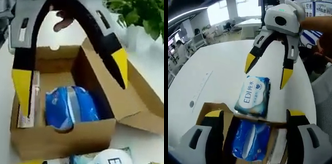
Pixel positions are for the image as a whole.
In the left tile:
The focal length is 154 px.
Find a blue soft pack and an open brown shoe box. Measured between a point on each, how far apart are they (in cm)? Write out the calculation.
Blue soft pack: at (68, 105), depth ≈ 26.7 cm
Open brown shoe box: at (68, 139), depth ≈ 21.6 cm
Offset in the image plane ≈ 4.7 cm
Depth offset = 26.7 - 21.6 = 5.1 cm
Total distance = √(offset in the image plane² + depth offset²) = √(4.7² + 5.1²) = 6.9 cm
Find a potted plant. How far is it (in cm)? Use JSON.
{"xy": [152, 10], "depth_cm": 55.5}
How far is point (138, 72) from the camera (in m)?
0.43
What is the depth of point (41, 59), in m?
0.42
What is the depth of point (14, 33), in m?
0.13
